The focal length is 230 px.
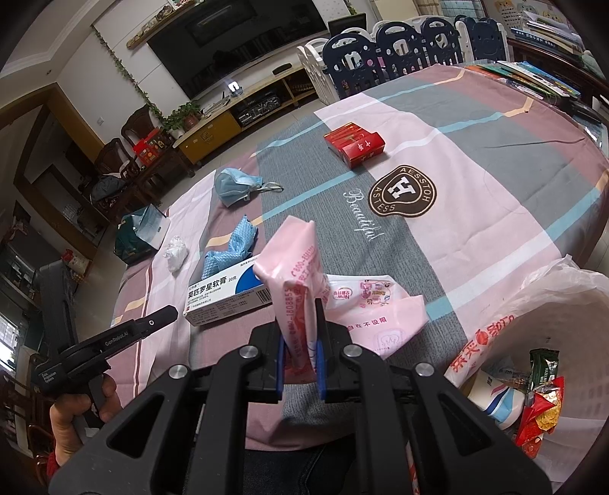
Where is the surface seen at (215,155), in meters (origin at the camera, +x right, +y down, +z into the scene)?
(-0.896, -0.946, 2.184)

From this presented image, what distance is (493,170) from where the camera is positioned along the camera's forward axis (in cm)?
19.4

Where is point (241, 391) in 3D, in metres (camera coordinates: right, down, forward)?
(-0.018, 0.044, 0.060)

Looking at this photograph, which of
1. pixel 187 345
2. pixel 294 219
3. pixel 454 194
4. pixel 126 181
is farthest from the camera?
pixel 126 181

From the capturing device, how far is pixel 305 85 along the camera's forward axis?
1.89 metres

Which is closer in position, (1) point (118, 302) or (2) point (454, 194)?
(2) point (454, 194)

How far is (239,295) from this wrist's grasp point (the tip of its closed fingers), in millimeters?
115

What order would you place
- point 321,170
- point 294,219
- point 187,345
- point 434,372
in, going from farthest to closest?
point 321,170 > point 187,345 > point 294,219 > point 434,372

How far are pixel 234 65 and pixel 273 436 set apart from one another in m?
2.74

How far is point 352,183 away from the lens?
0.28 metres

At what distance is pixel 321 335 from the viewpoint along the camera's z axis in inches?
3.43

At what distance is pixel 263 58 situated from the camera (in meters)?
1.84

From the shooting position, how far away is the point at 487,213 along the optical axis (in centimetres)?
17.5

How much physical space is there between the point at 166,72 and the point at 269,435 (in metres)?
2.88

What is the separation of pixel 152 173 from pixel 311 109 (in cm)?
172.0

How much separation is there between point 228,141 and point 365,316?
2.53 m

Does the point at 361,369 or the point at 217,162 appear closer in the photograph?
the point at 361,369

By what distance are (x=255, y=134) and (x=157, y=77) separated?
139.7 centimetres

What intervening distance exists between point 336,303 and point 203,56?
2.72 metres

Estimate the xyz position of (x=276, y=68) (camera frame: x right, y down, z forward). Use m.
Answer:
(-0.255, -1.831, 1.884)

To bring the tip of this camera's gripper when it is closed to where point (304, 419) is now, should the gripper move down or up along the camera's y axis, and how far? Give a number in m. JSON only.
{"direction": "down", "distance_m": 0.100}

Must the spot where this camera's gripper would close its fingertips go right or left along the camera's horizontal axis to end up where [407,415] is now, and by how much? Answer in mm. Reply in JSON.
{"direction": "right", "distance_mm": 34}

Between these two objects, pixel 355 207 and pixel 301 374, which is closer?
pixel 301 374

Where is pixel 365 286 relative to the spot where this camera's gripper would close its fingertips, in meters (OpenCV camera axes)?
(0.037, -0.013, 0.007)

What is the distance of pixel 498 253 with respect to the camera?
0.15 metres

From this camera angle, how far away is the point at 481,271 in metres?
0.15

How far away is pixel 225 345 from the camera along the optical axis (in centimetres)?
22.2
